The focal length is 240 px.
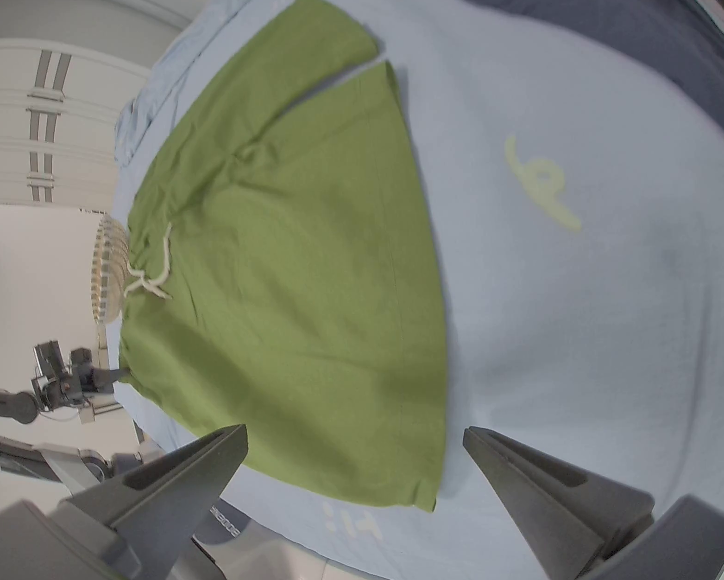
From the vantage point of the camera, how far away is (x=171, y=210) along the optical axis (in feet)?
0.688

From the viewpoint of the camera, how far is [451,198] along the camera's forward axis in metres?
0.109

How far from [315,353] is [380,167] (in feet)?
0.366

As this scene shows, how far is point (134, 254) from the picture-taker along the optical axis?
29.8 centimetres

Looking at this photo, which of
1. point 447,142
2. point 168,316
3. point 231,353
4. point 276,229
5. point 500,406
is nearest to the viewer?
point 500,406

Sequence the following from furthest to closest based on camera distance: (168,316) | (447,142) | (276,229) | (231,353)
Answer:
(168,316) → (231,353) → (276,229) → (447,142)

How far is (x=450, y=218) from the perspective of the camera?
4.29 inches

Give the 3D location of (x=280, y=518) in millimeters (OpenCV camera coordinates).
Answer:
(-72, 202, 151)

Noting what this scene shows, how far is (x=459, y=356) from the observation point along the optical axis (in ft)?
0.337

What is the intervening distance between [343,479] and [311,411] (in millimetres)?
45

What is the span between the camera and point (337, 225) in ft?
0.431

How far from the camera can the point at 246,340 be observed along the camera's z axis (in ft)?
0.548

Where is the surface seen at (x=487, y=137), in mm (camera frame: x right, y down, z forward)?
(62, -76, 102)

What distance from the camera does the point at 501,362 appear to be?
0.094 metres

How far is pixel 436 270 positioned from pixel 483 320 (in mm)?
31

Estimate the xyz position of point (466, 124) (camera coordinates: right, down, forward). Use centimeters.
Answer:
(5.4, -8.6, 10.6)

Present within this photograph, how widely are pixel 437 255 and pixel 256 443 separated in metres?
0.154

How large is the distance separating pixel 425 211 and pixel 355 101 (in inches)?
3.45

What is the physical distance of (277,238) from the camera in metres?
0.152

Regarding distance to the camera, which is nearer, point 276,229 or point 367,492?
point 367,492

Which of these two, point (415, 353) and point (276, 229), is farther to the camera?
point (276, 229)

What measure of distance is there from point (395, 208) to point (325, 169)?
5.5 cm

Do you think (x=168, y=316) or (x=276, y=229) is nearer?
(x=276, y=229)
